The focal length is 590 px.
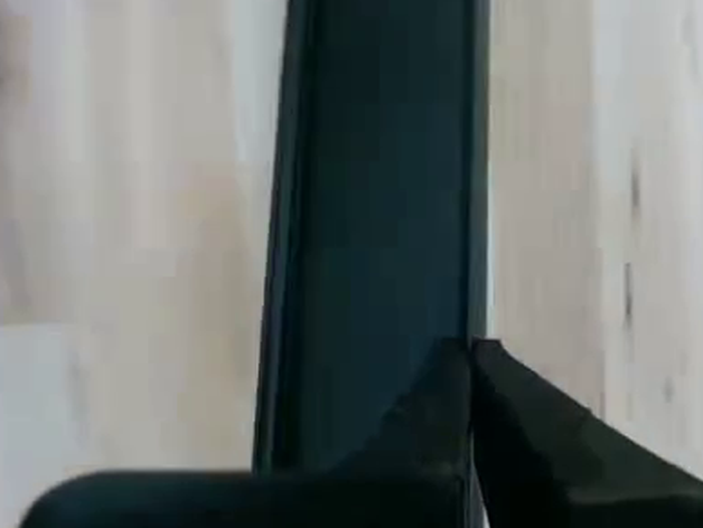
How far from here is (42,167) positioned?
190 mm

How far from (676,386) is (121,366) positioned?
0.206 metres

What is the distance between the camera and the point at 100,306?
0.195 m

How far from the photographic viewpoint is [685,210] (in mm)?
218

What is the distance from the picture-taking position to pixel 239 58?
195 millimetres

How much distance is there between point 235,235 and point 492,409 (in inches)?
5.27

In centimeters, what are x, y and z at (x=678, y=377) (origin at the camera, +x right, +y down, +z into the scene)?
(13.1, 4.5, 22.2)

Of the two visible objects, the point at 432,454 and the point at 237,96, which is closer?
the point at 432,454

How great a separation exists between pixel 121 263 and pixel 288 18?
9.6 centimetres

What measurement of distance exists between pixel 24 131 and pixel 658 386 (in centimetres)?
24.1

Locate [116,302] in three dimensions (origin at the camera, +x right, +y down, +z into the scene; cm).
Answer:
(-7.4, 1.2, 19.5)

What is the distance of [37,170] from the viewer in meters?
0.190

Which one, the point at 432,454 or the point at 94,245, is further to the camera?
the point at 94,245

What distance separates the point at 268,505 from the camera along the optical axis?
3.5 cm

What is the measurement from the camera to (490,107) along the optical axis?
0.205m

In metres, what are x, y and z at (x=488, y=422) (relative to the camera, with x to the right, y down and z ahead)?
(0.020, 0.023, 0.083)

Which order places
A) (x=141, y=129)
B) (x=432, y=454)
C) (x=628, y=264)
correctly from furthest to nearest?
(x=628, y=264), (x=141, y=129), (x=432, y=454)

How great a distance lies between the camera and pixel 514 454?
73mm

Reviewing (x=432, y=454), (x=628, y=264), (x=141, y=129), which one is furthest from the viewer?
(x=628, y=264)

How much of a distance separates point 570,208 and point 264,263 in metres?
0.113

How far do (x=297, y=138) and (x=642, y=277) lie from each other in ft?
0.461

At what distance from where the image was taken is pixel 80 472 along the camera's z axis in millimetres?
203

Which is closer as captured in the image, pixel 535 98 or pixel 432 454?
pixel 432 454
